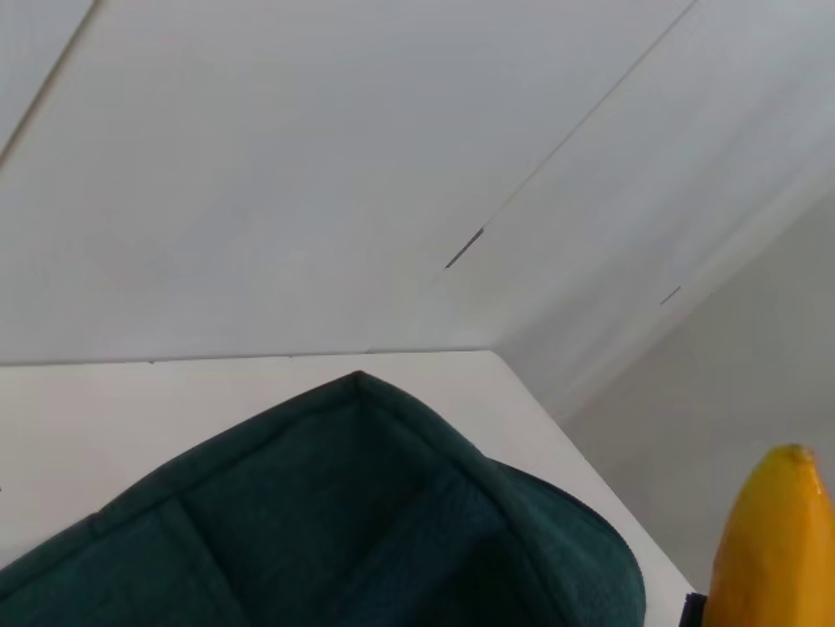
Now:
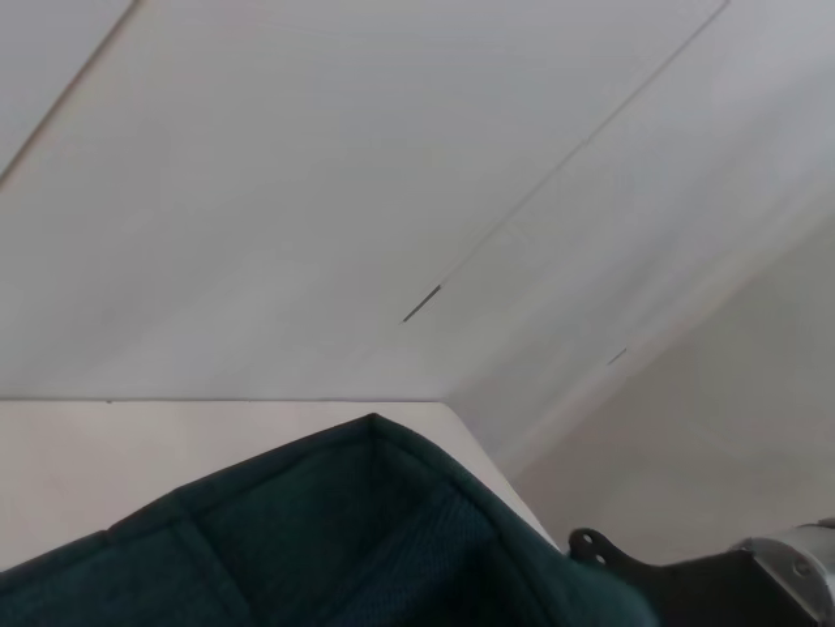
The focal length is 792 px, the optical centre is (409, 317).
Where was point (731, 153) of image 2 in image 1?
[791, 72]
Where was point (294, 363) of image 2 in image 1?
[336, 316]
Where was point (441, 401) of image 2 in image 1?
[489, 349]
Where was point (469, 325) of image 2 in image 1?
[514, 270]
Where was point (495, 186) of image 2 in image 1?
[538, 118]
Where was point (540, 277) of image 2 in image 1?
[589, 215]
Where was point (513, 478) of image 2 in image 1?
[564, 423]
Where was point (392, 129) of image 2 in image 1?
[425, 61]
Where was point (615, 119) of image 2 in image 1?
[666, 39]
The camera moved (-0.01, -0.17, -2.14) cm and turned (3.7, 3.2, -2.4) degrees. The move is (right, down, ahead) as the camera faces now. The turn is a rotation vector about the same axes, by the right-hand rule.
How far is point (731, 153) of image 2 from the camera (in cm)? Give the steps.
Match in image 1: (791, 72)
Lens distortion: small
Corrected for the turn = (791, 72) rotated by (-3.7, -3.2, 2.4) degrees = (740, 147)
Shift in x = 740 - 731 = 9 px, too small to triangulate
Depth by eye: about 80.4 cm
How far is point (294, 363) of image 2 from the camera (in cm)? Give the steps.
Match in image 1: (336, 316)
Lens distortion: small
Corrected for the turn = (336, 316) rotated by (-3.7, -3.2, 2.4) degrees = (290, 363)
Shift in x = 290 - 294 = -4 px, too small to triangulate
Depth by eye: about 59.1 cm
